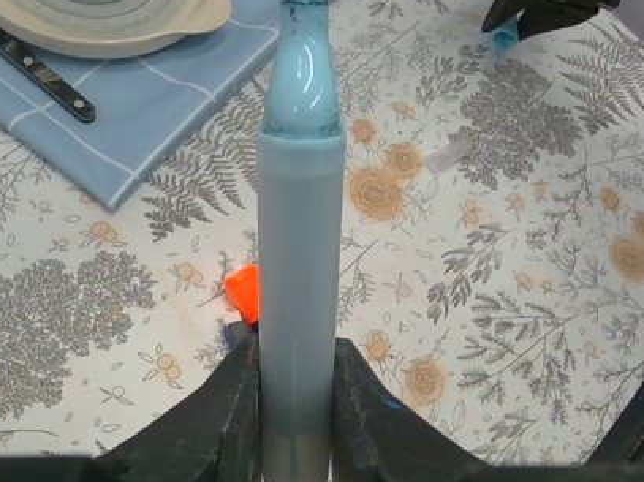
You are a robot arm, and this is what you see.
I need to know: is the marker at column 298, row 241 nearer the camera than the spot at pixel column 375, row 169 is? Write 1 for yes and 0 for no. 1
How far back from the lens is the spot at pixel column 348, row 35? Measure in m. 0.525 m.
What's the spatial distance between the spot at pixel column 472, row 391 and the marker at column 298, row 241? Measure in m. 0.342 m.
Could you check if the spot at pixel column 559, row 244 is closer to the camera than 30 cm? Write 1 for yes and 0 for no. 0
